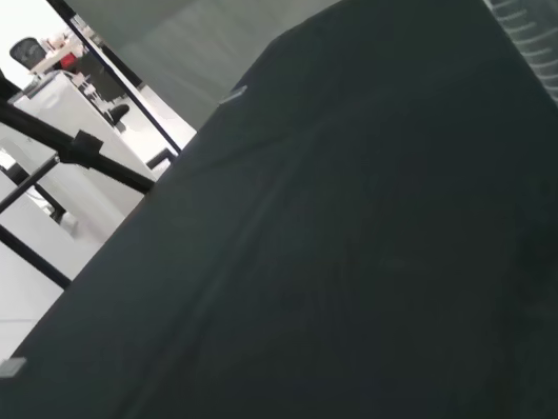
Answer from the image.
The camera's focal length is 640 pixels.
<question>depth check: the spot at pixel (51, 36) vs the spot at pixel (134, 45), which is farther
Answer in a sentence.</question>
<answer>Measured from the camera, the farther of the spot at pixel (51, 36) and the spot at pixel (134, 45) is the spot at pixel (51, 36).</answer>
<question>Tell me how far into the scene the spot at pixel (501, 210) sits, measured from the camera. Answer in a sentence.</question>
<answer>Relative to the camera, the spot at pixel (501, 210) sits at a depth of 312 mm.</answer>
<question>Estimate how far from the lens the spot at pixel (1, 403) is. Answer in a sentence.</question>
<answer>The z-distance from the camera to the spot at pixel (1, 403) is 502 mm.</answer>
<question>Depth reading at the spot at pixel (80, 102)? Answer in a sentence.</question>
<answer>The spot at pixel (80, 102) sits 2589 mm from the camera.</answer>
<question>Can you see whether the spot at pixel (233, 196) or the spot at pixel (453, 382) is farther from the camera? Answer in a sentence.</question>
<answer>Of the spot at pixel (233, 196) and the spot at pixel (453, 382), the more distant from the viewpoint is the spot at pixel (233, 196).</answer>
